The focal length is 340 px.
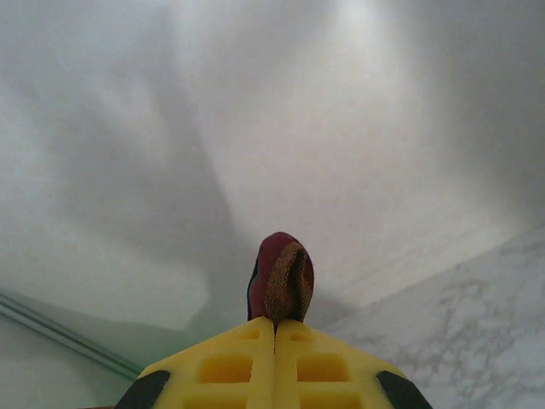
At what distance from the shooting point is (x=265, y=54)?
1.510 ft

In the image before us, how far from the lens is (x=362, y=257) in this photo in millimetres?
689

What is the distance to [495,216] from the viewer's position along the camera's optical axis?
62.1 cm

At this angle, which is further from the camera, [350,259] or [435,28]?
[350,259]

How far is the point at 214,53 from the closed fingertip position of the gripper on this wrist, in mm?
450

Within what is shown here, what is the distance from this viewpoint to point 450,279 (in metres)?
0.687

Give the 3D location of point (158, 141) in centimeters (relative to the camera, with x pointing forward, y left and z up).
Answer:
(53.9, 18.3, 10.5)

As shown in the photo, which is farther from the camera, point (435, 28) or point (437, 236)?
point (437, 236)

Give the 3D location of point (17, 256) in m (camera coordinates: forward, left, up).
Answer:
(0.701, 0.539, -0.103)

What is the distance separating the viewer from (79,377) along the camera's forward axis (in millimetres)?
869

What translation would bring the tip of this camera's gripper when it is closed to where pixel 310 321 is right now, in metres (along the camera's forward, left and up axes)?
(0.728, -0.093, -0.245)

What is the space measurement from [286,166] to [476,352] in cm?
45.5

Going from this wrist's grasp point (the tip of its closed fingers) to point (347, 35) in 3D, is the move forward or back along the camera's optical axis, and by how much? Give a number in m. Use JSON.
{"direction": "forward", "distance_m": 0.353}

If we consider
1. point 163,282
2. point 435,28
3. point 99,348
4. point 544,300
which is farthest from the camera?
point 99,348

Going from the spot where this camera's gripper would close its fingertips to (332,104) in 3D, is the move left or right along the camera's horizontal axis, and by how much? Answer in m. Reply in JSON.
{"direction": "right", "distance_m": 0.090}

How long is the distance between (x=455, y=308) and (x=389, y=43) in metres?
0.498

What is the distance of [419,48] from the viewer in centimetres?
45.4

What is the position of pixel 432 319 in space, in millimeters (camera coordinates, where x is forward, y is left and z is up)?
(659, -316, -223)

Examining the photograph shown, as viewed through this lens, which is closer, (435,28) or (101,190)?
(435,28)

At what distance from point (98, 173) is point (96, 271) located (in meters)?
0.263

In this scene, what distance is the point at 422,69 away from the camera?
18.48 inches

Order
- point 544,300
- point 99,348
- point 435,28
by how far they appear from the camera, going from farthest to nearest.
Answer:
point 99,348, point 544,300, point 435,28

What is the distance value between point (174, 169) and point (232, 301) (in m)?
0.358

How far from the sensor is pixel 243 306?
0.789 meters

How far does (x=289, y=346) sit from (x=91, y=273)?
0.778 metres

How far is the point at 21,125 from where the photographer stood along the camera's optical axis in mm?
521

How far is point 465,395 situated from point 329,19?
2.006 ft
